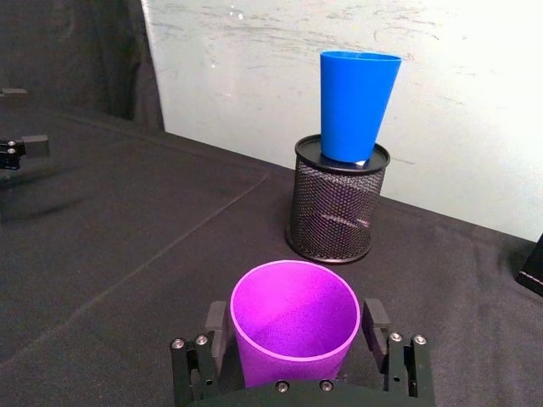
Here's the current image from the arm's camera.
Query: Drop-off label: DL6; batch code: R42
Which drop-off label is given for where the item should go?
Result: DL6
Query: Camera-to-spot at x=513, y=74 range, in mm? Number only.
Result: 513
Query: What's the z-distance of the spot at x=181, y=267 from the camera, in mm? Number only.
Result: 296
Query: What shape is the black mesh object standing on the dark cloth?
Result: It is roughly a cylinder, with a round rim.
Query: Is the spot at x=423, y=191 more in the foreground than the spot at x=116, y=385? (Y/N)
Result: N
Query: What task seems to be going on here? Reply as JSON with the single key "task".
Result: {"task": "handling a cup with the gripper, perhaps to stack or place it"}
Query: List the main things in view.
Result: Purple cup, blue cup, black mesh holder, gripper fingers, dark cloth, white wall
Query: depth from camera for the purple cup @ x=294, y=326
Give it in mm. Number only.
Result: 204
